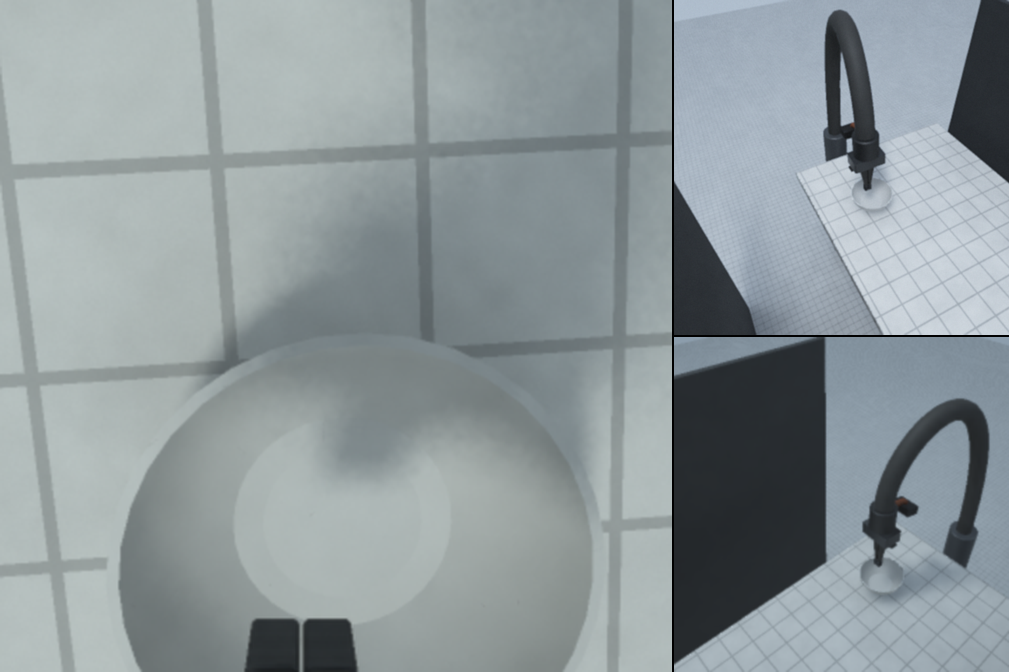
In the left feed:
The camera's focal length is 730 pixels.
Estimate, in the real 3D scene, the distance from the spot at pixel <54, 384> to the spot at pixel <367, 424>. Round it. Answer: 0.09 meters
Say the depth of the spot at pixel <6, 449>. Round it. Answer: 0.21 meters
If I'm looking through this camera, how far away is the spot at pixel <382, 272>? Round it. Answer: 0.22 meters
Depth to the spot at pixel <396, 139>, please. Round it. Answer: 0.21 meters
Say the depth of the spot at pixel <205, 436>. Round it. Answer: 0.19 meters
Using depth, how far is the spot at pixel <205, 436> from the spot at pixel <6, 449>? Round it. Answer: 0.07 meters
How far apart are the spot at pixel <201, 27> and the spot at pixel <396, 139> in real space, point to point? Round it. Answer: 0.06 meters
